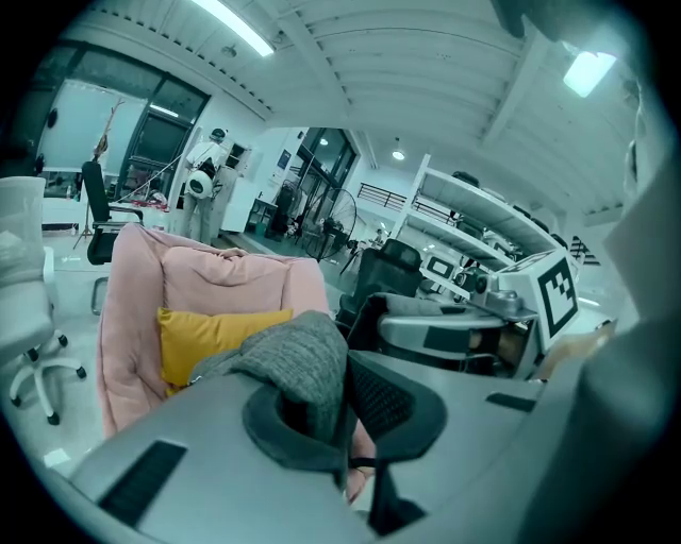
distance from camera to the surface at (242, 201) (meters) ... 2.70
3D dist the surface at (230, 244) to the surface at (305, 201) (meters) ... 3.15
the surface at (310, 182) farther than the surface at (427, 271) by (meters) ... 3.69
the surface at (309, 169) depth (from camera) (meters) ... 4.65
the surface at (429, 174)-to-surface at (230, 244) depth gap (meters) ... 1.32
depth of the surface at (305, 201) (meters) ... 4.99
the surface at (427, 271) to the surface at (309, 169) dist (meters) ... 4.98
